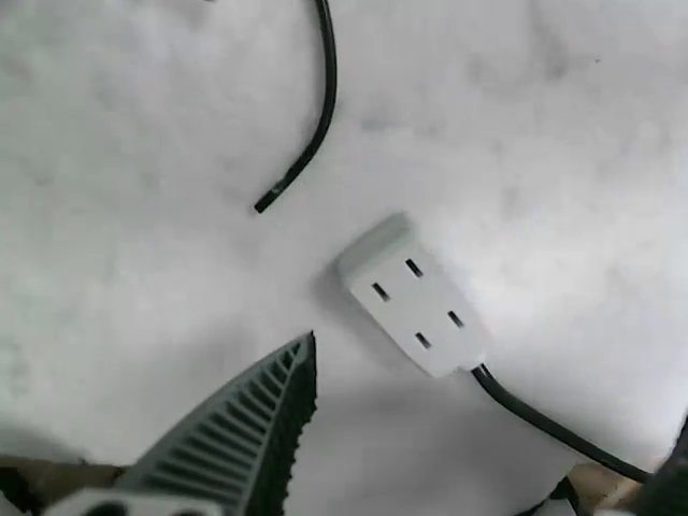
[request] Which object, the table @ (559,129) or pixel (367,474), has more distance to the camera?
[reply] Pixel (367,474).
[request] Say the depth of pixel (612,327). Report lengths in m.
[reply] 0.168 metres.
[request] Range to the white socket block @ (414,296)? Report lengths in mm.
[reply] 162 millimetres.
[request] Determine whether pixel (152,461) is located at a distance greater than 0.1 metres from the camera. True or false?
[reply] False.
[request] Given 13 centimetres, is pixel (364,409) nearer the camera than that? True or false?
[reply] False.
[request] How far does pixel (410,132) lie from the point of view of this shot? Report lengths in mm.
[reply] 141 millimetres.
